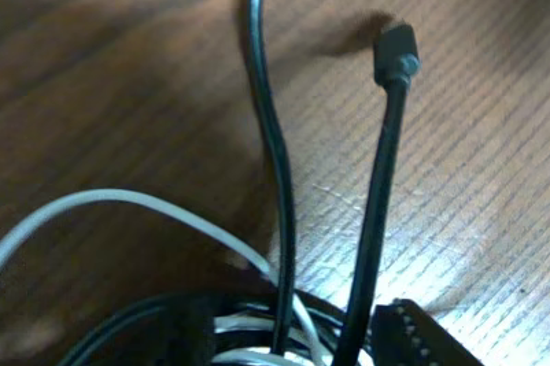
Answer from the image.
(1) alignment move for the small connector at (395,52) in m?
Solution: right 0.027, up 0.048
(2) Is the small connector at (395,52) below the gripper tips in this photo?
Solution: no
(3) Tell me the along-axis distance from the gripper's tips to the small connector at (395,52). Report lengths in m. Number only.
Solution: 0.046
